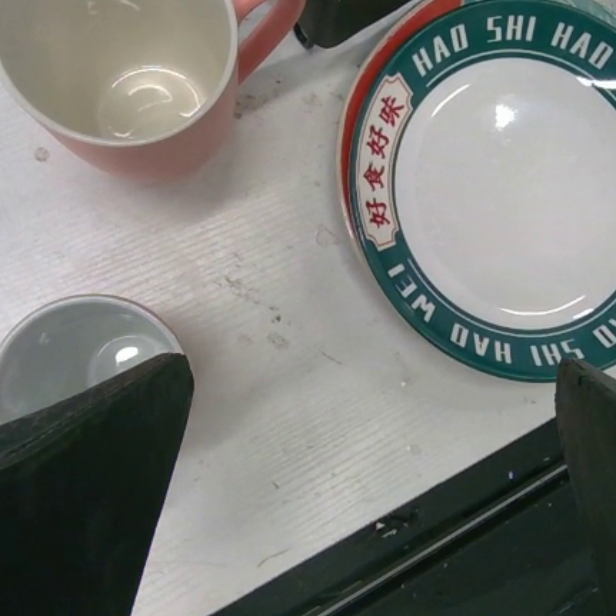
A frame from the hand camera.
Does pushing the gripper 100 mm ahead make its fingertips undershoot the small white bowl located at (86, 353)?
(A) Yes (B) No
B
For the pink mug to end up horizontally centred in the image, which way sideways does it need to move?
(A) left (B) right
B
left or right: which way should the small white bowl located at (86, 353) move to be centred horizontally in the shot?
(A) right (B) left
A
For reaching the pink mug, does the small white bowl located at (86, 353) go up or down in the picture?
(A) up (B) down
A
